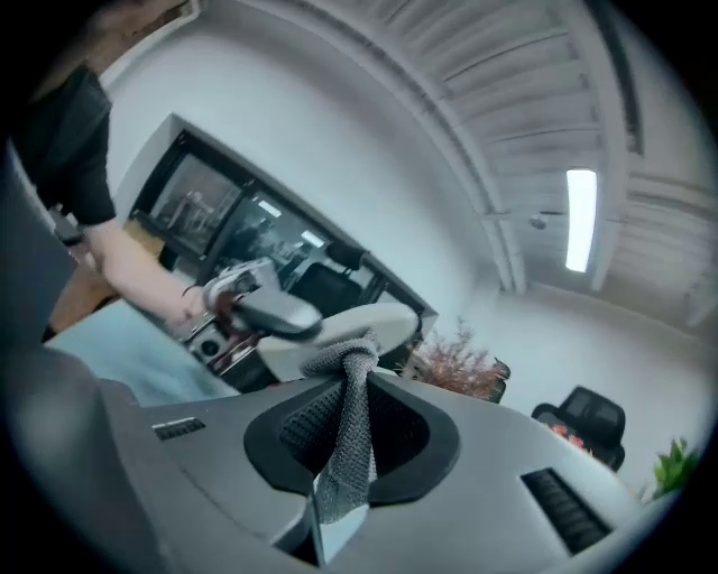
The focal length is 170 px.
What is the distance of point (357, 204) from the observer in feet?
5.458

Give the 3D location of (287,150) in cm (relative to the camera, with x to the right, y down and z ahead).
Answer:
(-62.8, -126.8, 125.6)

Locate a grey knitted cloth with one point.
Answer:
[350, 432]

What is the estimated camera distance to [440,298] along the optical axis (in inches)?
100.62

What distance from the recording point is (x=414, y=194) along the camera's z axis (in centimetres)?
191.1

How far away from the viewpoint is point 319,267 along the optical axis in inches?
50.41

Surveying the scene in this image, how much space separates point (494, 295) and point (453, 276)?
3.265 ft

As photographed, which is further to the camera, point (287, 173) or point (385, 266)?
point (385, 266)

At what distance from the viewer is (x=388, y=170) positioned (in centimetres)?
170.0

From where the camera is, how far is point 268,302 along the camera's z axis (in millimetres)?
134

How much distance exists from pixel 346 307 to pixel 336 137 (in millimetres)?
1698

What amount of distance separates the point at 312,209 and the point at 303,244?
416 mm

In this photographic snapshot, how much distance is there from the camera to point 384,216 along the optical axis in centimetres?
182.2

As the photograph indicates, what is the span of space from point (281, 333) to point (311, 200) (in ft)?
5.397

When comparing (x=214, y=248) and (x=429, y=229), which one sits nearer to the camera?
(x=214, y=248)

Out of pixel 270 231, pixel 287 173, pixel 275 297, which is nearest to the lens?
pixel 275 297

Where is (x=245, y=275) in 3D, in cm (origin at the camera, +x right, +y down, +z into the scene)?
(-12.8, -1.5, 17.7)

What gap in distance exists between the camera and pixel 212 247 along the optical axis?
136.1cm
